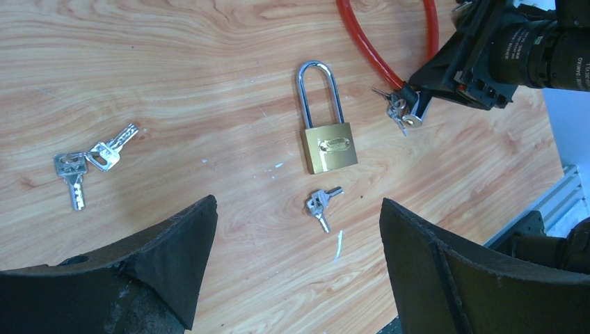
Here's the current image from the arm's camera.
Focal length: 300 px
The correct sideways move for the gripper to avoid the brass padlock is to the left.
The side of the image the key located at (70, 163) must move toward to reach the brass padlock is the right.
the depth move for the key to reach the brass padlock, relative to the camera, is farther
